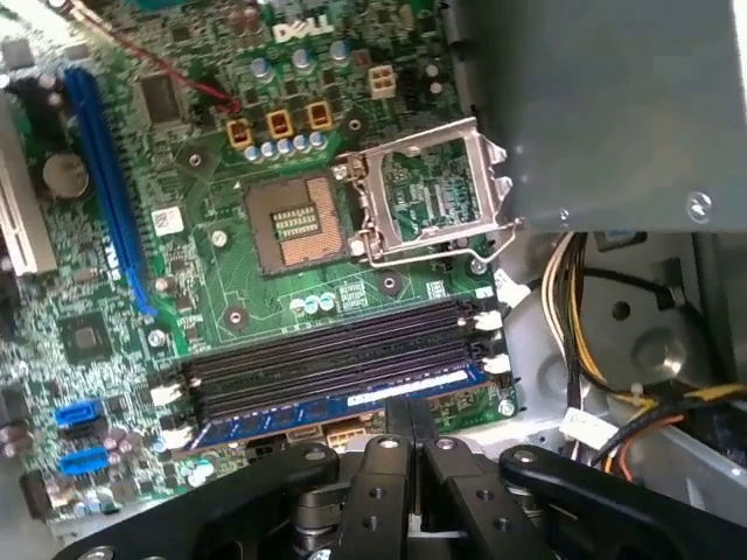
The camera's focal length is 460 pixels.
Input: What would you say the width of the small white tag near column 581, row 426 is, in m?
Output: 0.013 meters or so.
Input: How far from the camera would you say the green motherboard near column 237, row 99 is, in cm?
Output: Approximately 20.8 centimeters.
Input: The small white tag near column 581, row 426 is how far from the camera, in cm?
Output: Approximately 20.8 centimeters.
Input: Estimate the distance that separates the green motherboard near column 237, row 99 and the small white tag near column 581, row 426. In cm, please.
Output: approx 21.5 centimeters
